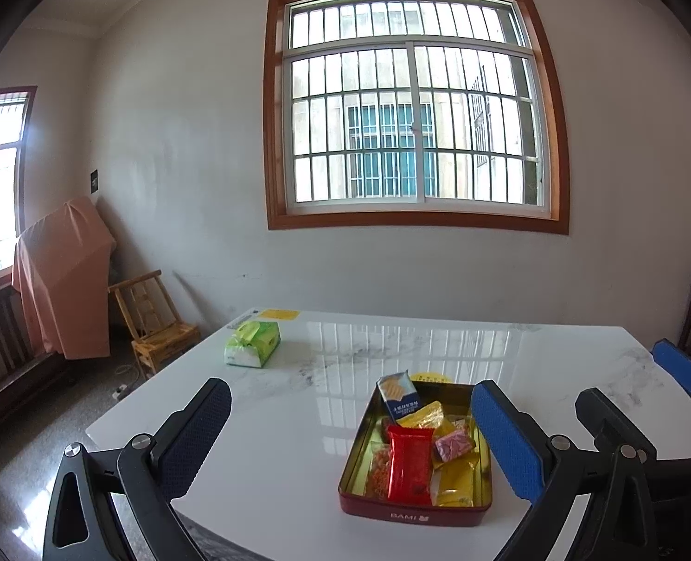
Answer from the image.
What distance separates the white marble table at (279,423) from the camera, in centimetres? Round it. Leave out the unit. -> 42
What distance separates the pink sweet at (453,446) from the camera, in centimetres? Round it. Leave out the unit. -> 28
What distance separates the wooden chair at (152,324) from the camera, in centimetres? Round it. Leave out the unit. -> 150
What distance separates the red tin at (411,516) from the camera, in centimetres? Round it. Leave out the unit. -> 22
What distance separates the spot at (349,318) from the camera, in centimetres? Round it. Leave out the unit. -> 83
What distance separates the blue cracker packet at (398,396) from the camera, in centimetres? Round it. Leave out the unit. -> 40
